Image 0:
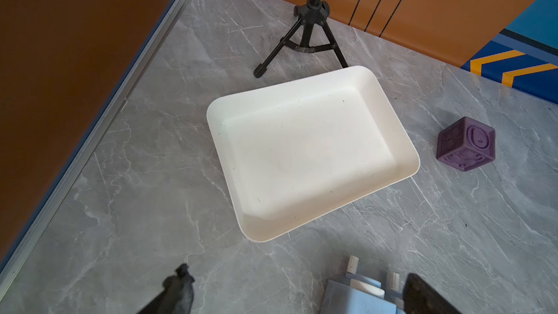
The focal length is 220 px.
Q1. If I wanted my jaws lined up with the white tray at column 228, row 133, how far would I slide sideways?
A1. left 10.5 cm

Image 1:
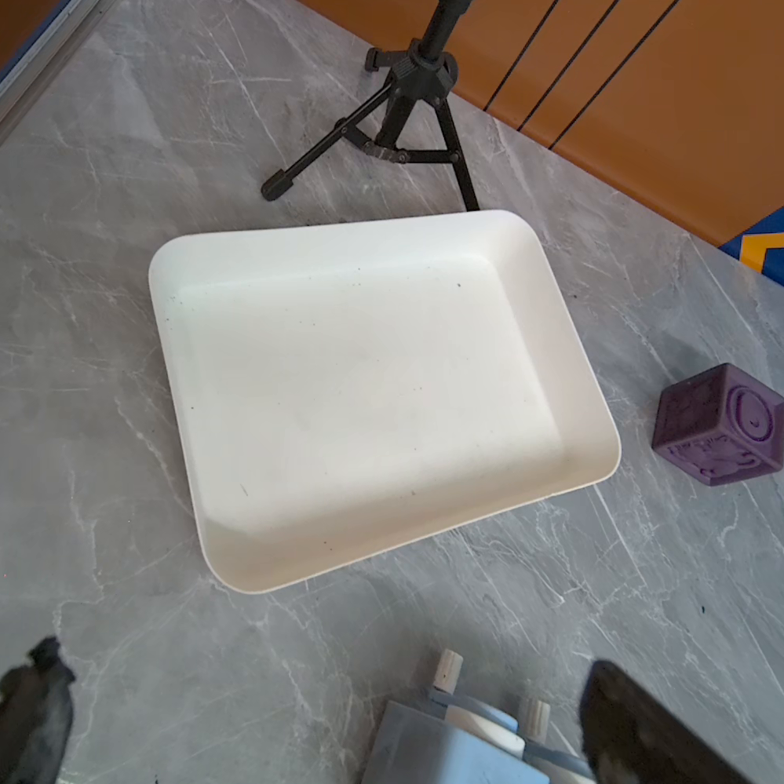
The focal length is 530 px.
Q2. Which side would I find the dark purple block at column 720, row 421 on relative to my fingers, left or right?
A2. right

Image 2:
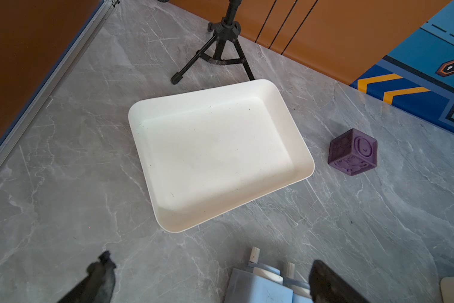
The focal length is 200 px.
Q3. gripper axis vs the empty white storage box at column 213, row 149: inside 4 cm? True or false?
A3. false

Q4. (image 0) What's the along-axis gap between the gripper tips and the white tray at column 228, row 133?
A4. 24.1 cm

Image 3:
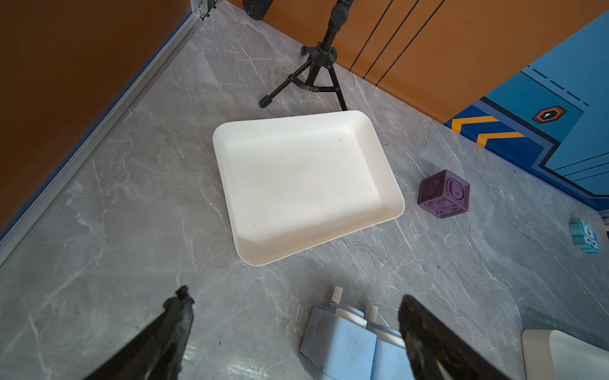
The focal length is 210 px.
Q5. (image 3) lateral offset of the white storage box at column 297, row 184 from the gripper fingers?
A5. left 0.3 cm

